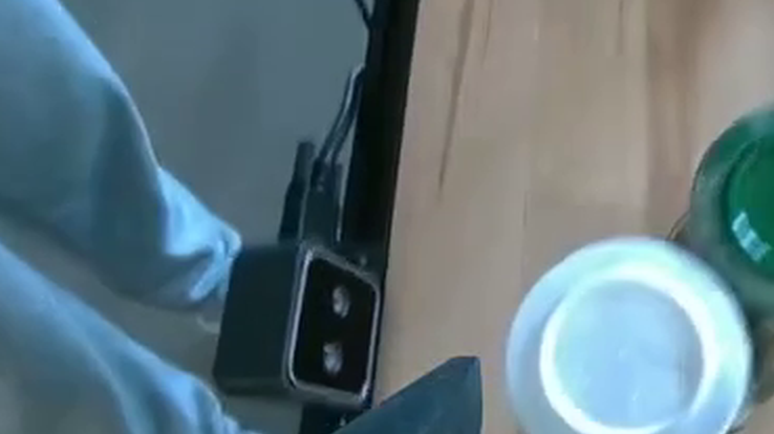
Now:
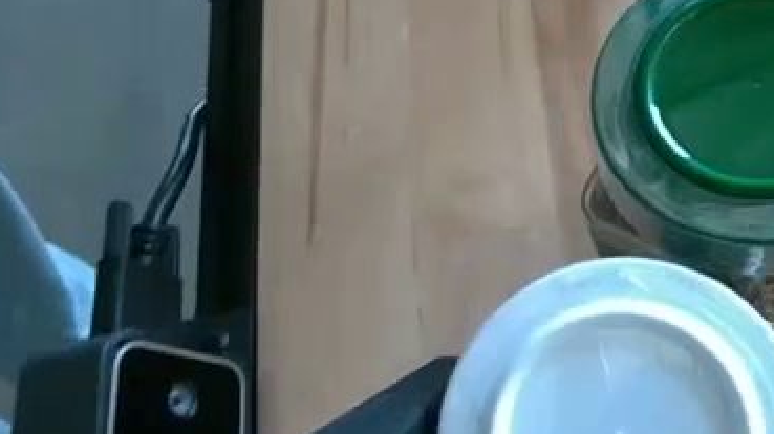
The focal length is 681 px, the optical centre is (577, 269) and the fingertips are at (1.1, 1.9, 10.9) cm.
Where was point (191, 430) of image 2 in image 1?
[342, 326]
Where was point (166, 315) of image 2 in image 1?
[330, 234]
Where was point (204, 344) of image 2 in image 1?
[354, 262]
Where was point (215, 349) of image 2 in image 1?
[360, 268]
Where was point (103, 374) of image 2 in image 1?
[297, 270]
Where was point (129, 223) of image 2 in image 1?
[311, 158]
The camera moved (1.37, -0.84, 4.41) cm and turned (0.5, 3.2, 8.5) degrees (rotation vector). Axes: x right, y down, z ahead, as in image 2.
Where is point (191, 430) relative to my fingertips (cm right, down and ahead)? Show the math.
Match in image 1: (342, 326)
Lens distortion: small
Without the rotation = (342, 326) rotated by (-0.5, -3.2, -8.5) degrees = (310, 371)
Parallax in x = 310 - 191 = 119 px
Pixels from centre = 310 - 577 = -267 px
Depth = (focal length × move right - pixels from centre × move ahead) / parallax = (681 × 1.37 - (-267) × 4.41) / 119 = (932.97 - (-1177.47)) / 119 = 2110.44 / 119 = 17.7 cm
Right of the camera = (x - centre x) × depth / focal length = (191 - 577) × 17.7 / 681 = -10.0 cm
Down from the camera = (y - centre y) × depth / focal length = (430 - 269) × 17.7 / 681 = 4.2 cm
Offset = (right, down, depth) - fingertips = (-10.0, 4.2, 17.7) - (1.1, 1.9, 10.9) = (-11.1, 2.3, 6.8) cm
Between the fingers? no
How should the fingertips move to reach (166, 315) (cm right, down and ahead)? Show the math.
Match in image 1: (330, 234)
Lens distortion: small
Without the rotation = (330, 234) rotated by (-0.5, -3.2, -8.5) degrees = (284, 280)
Parallax in x = 284 - 166 = 118 px
Pixels from centre = 284 - 577 = -293 px
Depth = (focal length × move right - pixels from centre × move ahead) / parallax = (681 × 1.37 - (-293) × 4.41) / 118 = (932.97 - (-1292.13)) / 118 = 2225.1 / 118 = 18.9 cm
Right of the camera ≈ -11.6 cm
Down from the camera ≈ 1.3 cm
Offset = (right, down, depth) - fingertips = (-11.6, 1.3, 18.9) - (1.1, 1.9, 10.9) = (-12.7, -0.6, 8.0) cm
Between the fingers? no
